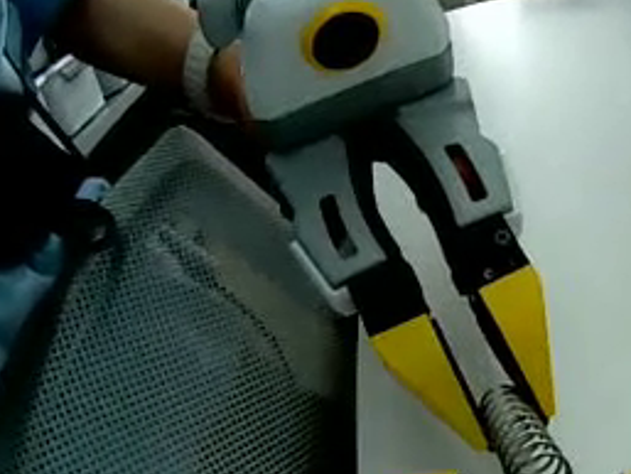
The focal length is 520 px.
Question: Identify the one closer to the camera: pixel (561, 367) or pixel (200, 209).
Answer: pixel (561, 367)

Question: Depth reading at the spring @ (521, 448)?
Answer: 12.5 centimeters

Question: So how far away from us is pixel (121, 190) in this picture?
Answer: 28.6 centimeters

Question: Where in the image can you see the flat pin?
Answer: not in view

